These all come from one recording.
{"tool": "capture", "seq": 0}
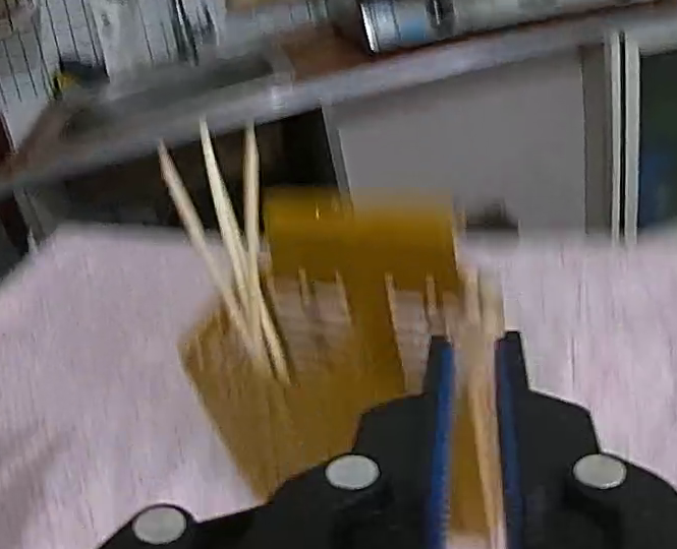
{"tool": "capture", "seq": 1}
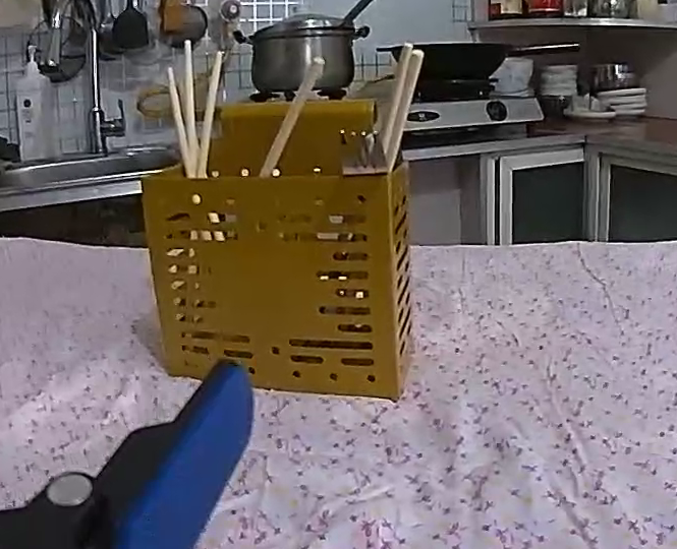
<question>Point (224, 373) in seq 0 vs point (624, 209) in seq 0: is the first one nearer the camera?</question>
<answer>Yep</answer>
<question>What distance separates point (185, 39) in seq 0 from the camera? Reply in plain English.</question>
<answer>Point (185, 39) in seq 0 sits about 134 cm away.</answer>
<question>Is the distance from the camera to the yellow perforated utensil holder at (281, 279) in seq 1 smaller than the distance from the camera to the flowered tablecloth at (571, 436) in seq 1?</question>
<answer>Nope</answer>
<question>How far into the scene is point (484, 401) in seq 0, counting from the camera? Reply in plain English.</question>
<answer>27 cm, roughly.</answer>
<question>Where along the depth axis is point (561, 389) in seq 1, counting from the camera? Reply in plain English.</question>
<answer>Its depth is about 34 cm.</answer>
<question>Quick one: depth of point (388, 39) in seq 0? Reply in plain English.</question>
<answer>Somewhere near 106 cm.</answer>
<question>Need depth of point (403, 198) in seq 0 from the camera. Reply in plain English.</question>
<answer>Around 124 cm.</answer>
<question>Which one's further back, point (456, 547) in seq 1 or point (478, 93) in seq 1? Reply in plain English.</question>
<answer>It's point (478, 93) in seq 1.</answer>
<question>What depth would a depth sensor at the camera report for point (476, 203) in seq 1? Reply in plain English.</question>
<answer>142 cm, roughly.</answer>
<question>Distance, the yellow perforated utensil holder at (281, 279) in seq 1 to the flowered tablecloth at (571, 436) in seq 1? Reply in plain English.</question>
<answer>It's about 18 cm.</answer>
